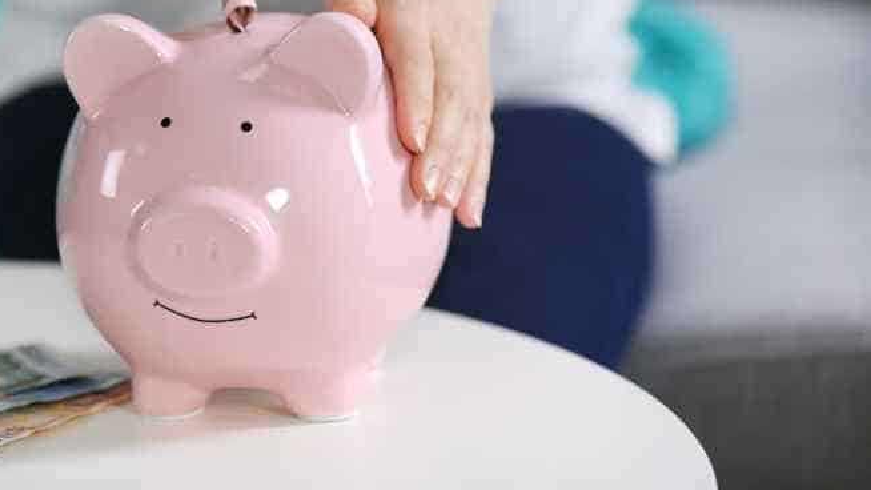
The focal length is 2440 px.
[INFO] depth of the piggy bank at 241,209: 110.9 cm
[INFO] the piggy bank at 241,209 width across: 16.4 cm
